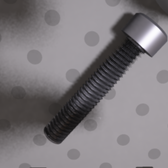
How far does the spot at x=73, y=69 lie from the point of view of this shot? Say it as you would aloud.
Seventeen centimetres
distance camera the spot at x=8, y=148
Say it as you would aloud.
Twenty centimetres
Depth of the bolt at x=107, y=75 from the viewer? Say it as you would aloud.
Fifteen centimetres
